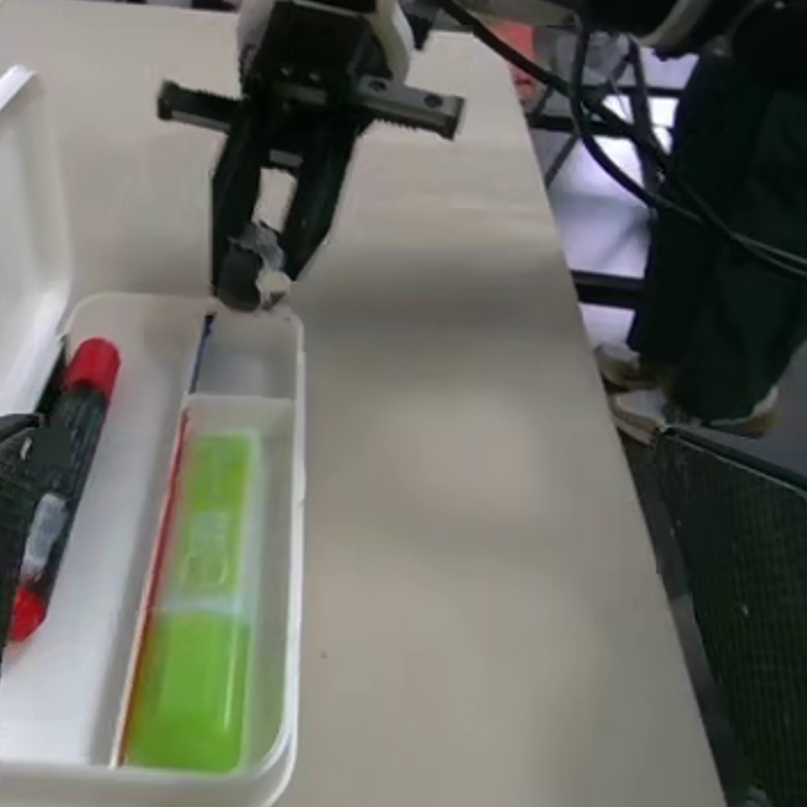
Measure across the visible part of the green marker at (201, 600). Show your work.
True size ≈ 2.5 cm
Edge pixels: (156, 596), (251, 605)
Size in the image = √((251 − 156)² + (605 − 596)²) = 95 px
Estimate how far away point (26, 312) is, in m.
0.315
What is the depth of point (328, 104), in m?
0.310
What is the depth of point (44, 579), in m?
0.242
